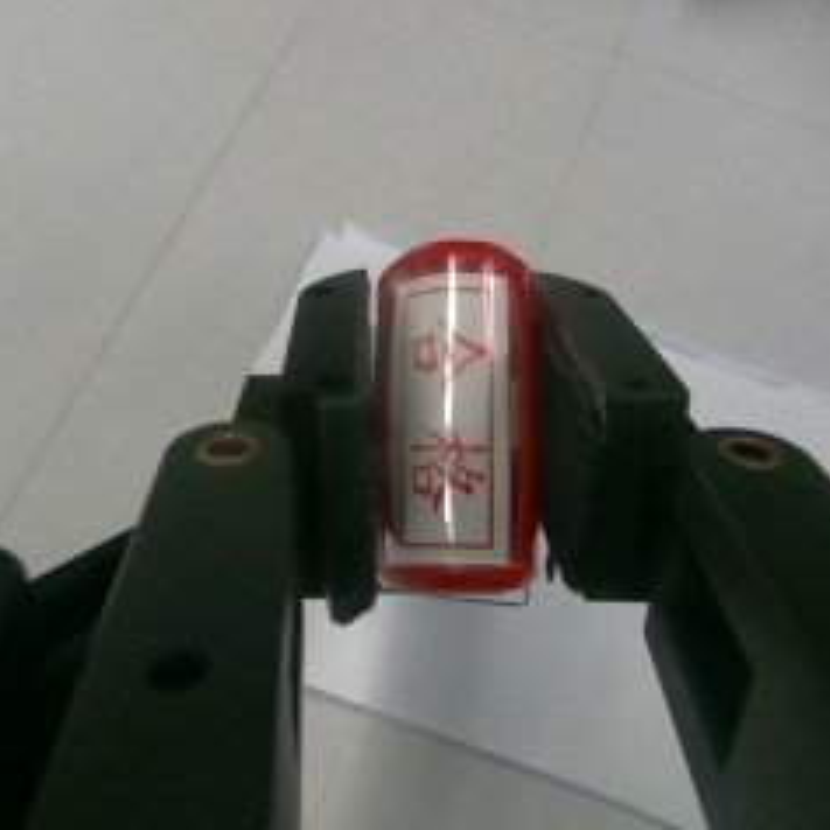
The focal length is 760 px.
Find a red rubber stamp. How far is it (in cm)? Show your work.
Pixel: (457, 422)
Edge pixels: (455, 239), (455, 593)
Span in the image = 593 - 239 = 354 px
True span ~ 4.8 cm
Depth = focal length * true span / span in the image = 760 * 4.8 / 354 = 10.3 cm
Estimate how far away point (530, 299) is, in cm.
10.8
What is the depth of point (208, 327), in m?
0.190
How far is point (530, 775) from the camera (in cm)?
15.9
